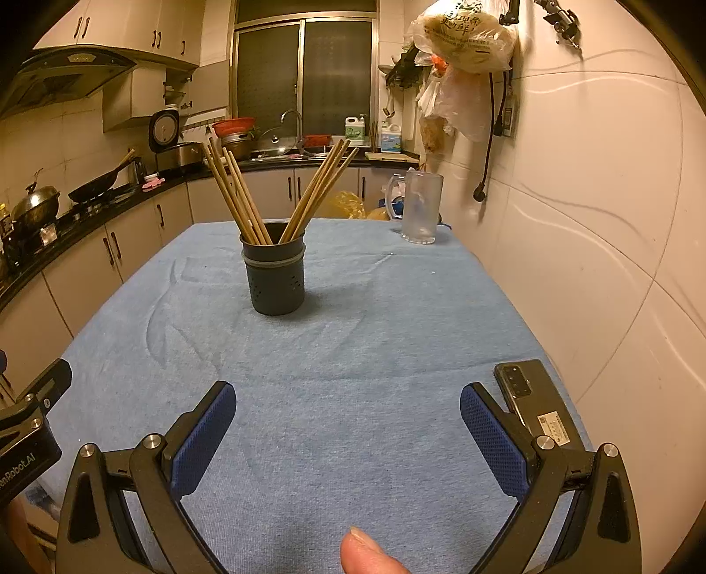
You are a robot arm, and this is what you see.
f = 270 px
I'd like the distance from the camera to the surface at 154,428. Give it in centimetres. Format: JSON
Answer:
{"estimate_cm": 18.9}
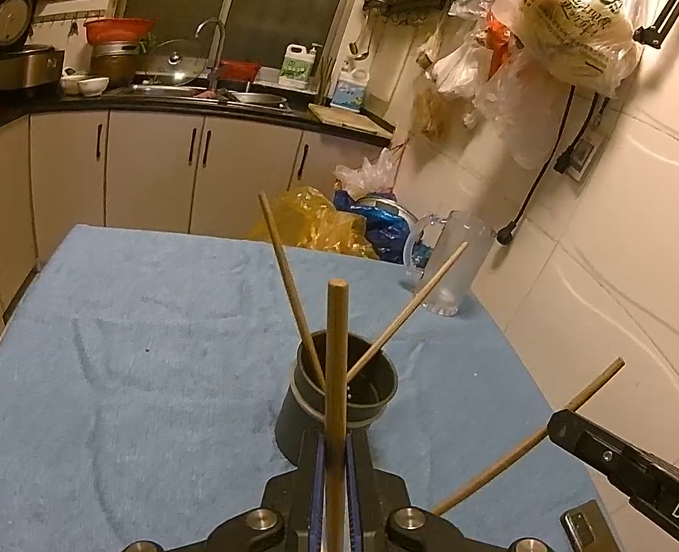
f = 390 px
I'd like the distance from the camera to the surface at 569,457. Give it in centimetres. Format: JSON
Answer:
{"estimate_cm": 40.3}
